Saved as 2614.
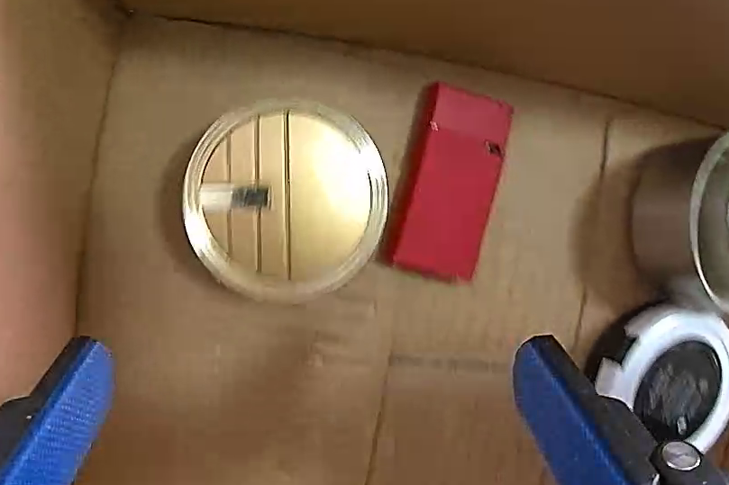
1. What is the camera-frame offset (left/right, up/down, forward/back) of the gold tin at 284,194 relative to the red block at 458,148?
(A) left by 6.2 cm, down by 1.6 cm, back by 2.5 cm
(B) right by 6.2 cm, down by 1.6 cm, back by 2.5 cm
A
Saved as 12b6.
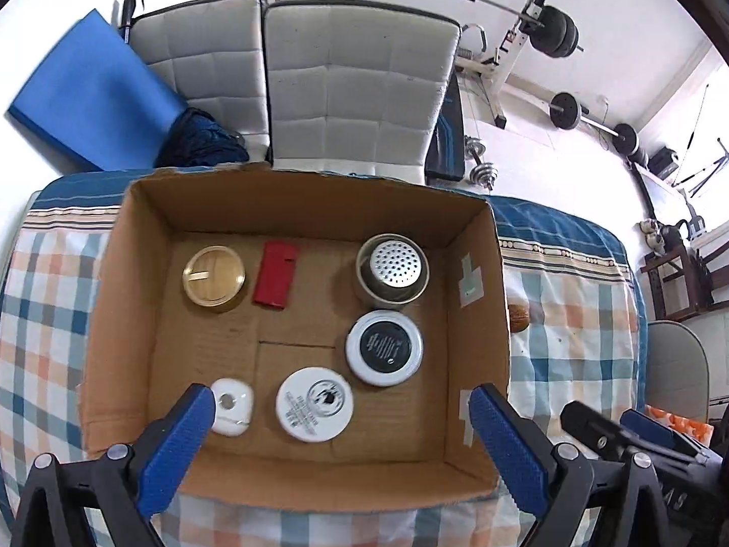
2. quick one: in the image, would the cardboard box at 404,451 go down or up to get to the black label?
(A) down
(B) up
B
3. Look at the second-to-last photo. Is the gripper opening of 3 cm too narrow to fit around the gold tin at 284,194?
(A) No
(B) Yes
B
